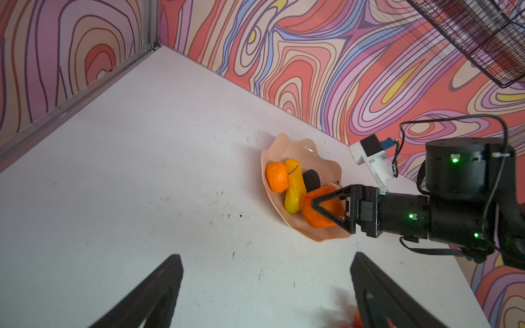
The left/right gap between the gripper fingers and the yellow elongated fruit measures seven centimetres right.
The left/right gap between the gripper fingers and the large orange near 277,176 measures three centimetres right.
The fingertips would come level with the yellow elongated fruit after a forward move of twenty-five centimetres.
